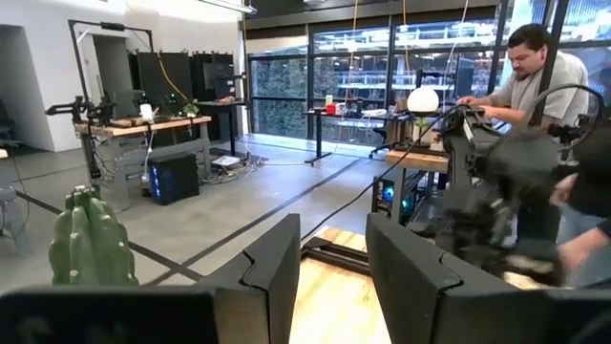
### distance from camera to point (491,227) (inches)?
Roughly 15 inches

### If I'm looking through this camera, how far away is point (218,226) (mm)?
Roughly 2801 millimetres

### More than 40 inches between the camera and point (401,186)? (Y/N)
Y

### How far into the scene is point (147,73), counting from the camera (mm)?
Roughly 3575 millimetres

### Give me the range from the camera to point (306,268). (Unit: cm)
Roughly 80 centimetres

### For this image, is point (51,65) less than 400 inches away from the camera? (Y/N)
Y

